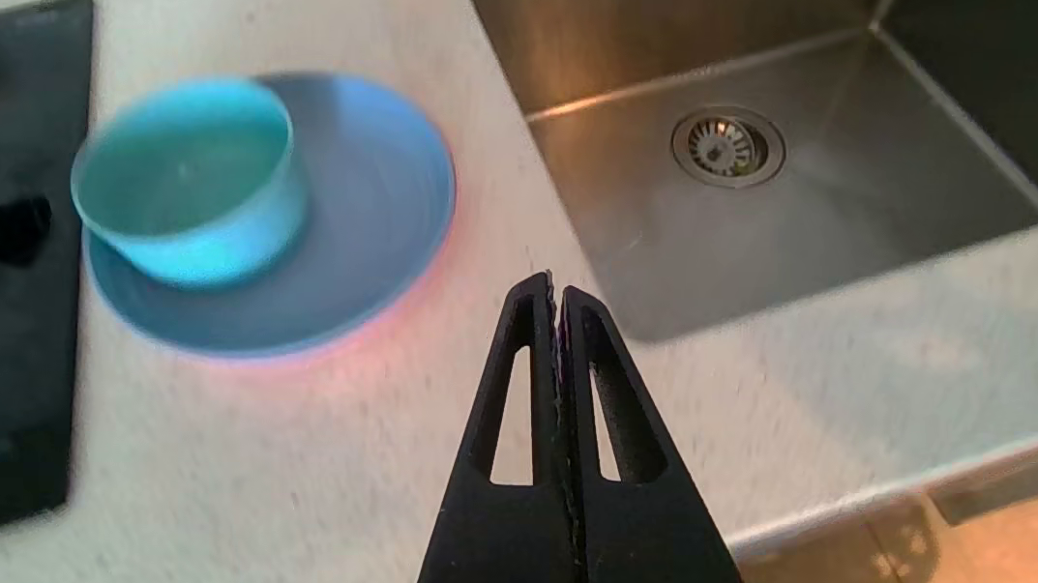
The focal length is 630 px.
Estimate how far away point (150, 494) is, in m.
0.305
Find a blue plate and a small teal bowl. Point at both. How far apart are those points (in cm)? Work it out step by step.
Blue plate: at (373, 154), depth ≈ 38.6 cm
Small teal bowl: at (189, 183), depth ≈ 36.5 cm
Gap in the image plane ≈ 10.7 cm
Depth gap = 38.6 - 36.5 = 2.1 cm
Straight-line distance = √(gap in the image plane² + depth gap²) = √(10.7² + 2.1²) = 10.9 cm
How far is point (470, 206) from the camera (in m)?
0.375
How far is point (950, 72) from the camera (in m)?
0.634
